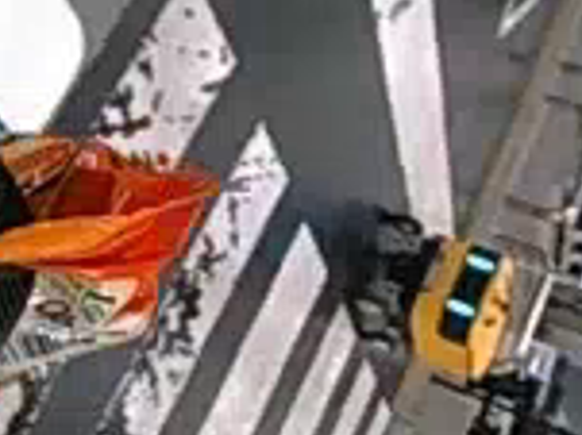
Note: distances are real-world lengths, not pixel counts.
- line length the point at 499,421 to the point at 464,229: 3.21m
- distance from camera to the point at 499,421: 8.94m
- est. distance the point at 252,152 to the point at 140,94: 0.73m
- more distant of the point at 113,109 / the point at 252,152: the point at 252,152
